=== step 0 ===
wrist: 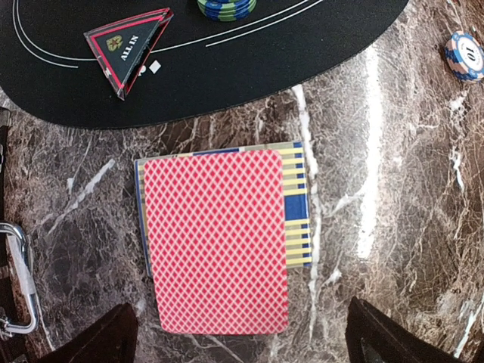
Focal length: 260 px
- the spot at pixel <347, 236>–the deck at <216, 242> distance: 81 mm
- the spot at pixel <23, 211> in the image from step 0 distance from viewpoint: 164 mm
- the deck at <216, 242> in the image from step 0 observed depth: 115 mm
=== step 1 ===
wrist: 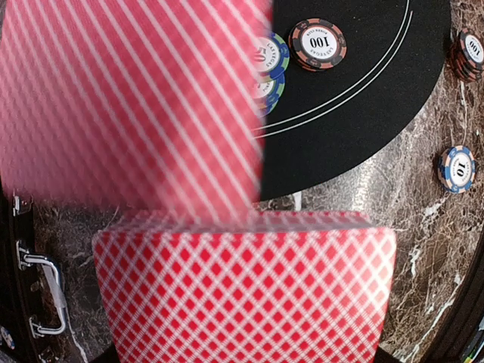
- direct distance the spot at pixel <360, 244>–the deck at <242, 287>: 23 mm
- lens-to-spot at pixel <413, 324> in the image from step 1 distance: 192 mm
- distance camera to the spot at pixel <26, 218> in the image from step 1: 193 mm
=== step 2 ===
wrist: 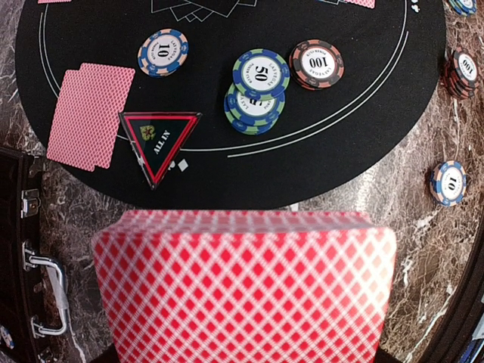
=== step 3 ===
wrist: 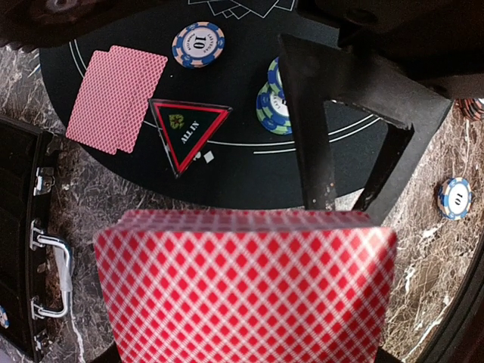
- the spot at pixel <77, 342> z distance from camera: 234 mm
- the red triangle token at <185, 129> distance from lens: 198 mm
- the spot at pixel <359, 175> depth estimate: 195 mm
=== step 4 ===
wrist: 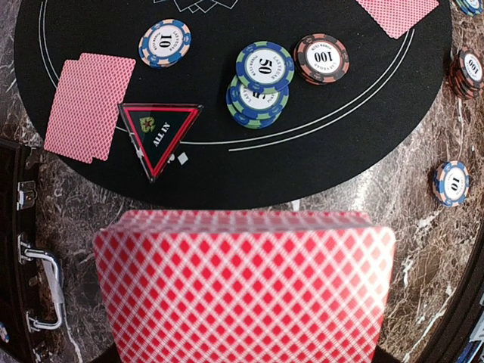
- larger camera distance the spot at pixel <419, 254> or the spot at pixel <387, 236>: The spot at pixel <419, 254>
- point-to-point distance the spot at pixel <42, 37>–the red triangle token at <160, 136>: 190 mm
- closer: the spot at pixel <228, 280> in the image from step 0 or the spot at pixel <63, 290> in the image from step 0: The spot at pixel <228, 280> in the image from step 0
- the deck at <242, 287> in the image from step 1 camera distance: 46 mm
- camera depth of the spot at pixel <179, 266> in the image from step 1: 46 mm
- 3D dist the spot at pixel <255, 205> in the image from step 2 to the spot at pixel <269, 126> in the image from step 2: 60 mm
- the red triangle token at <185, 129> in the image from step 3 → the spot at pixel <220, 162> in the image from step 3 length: 38 mm
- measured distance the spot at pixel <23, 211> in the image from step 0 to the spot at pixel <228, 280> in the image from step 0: 181 mm
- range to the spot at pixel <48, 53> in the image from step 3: 207 mm
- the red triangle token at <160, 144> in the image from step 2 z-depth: 193 mm
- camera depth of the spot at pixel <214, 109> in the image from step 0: 147 mm
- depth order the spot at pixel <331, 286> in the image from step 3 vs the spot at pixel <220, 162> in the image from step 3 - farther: The spot at pixel <220, 162> in the image from step 3
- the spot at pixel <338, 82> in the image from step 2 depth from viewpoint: 183 mm
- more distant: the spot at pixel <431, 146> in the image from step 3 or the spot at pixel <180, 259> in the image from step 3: The spot at pixel <431, 146> in the image from step 3
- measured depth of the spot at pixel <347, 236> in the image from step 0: 143 mm
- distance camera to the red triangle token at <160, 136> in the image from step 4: 188 mm
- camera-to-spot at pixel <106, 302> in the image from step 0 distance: 157 mm
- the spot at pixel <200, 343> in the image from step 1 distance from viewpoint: 47 mm
